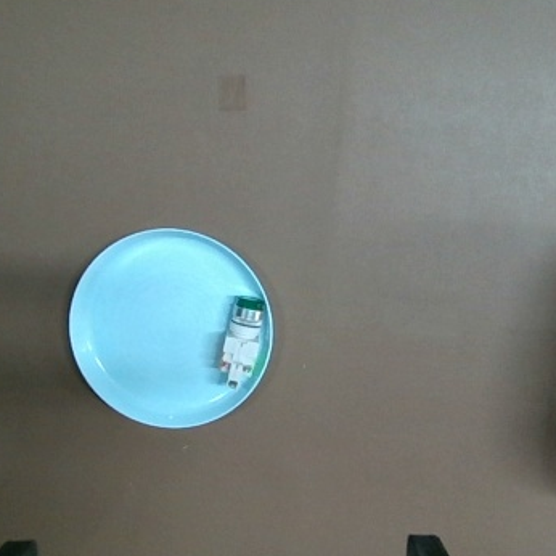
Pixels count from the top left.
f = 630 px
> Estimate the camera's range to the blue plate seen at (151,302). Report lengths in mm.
Around 575 mm.
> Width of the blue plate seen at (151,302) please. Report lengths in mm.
Around 186 mm.
